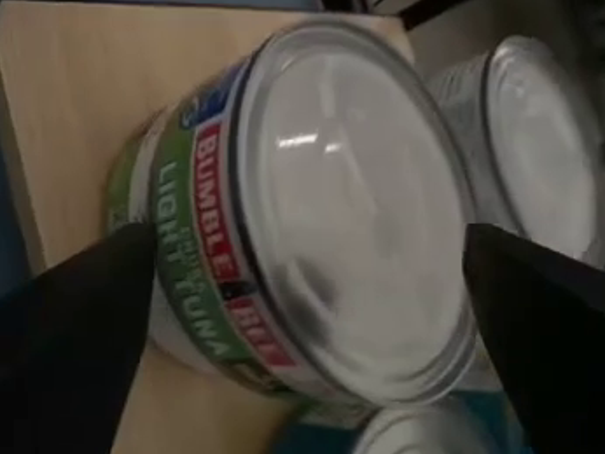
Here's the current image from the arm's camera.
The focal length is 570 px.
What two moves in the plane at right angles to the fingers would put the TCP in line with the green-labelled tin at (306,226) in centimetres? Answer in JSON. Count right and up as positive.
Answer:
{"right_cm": -0.1, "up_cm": 0.3}
